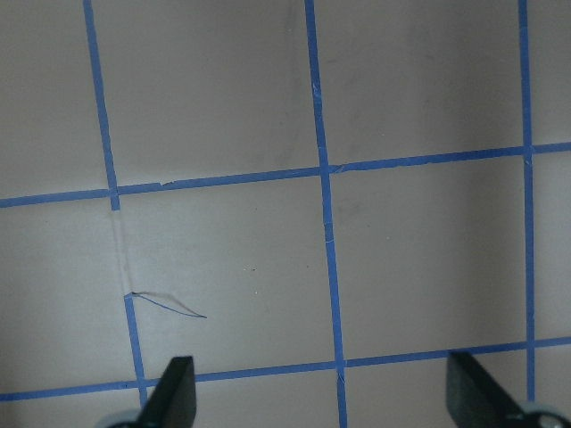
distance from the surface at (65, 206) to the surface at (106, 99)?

13.3cm

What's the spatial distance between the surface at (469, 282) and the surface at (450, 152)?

16.0cm

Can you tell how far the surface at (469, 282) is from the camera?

50.3cm

